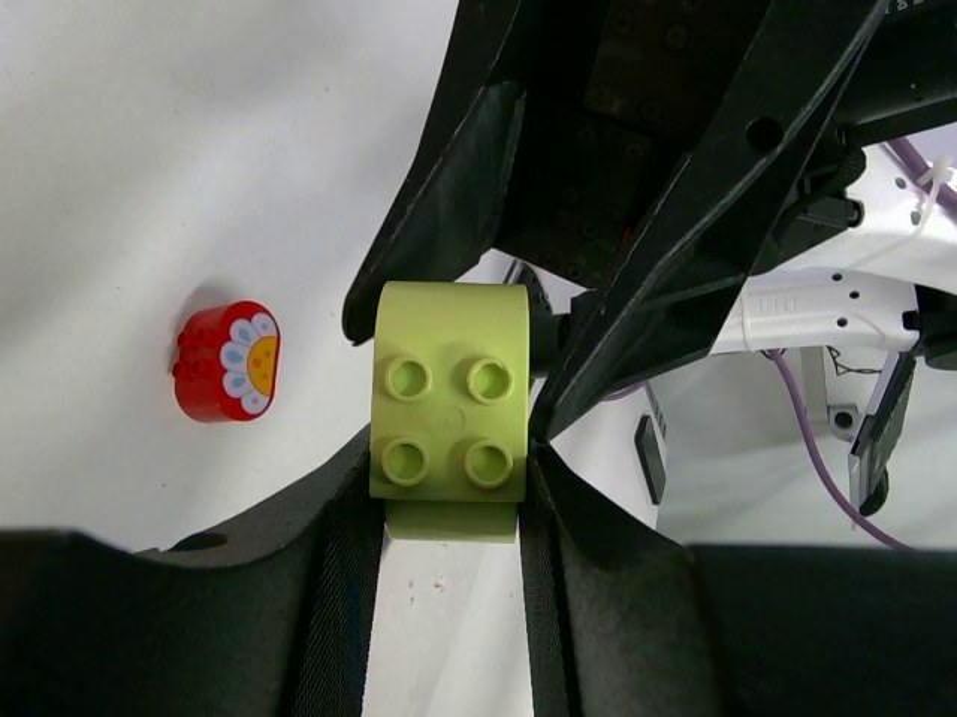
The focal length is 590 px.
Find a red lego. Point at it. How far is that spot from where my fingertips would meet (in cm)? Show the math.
Where the fingertips would meet: at (453, 431), depth: about 14.9 cm
Red lego: at (225, 369), depth: about 29.1 cm
Ahead = object depth - fingertip depth = 29.1 - 14.9 = 14.2 cm
Right of the fingertips: about -12.0 cm
Down from the fingertips: about -1.4 cm
Total distance = sqrt(ahead^2 + right^2 + down^2) = sqrt(14.2^2 + (-12.0)^2 + (-1.4)^2) = 18.6 cm
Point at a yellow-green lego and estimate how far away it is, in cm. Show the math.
Location: (450, 374)
Opposite edges: (445, 538), (454, 285)
Apparent size = sqrt((454 - 445)^2 + (538 - 285)^2) = 253 px
True size: about 5.4 cm
Distance from the camera = focal length * true size / apparent size = 590 * 5.4 / 253 = 12.6 cm
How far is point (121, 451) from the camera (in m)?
0.274
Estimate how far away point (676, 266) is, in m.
0.137
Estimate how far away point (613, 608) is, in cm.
4.7
